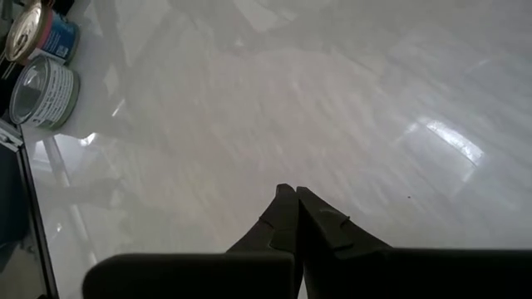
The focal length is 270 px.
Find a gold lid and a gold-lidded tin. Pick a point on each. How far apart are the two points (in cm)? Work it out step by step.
Gold lid: at (22, 36), depth ≈ 34.1 cm
Gold-lidded tin: at (43, 34), depth ≈ 32.6 cm
Gap across the image ≈ 3.9 cm
Depth gap = 34.1 - 32.6 = 1.5 cm
Total distance = sqrt(gap across the image^2 + depth gap^2) = sqrt(3.9^2 + 1.5^2) = 4.2 cm
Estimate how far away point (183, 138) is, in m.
0.221
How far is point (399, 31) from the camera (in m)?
0.155
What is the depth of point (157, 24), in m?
0.279
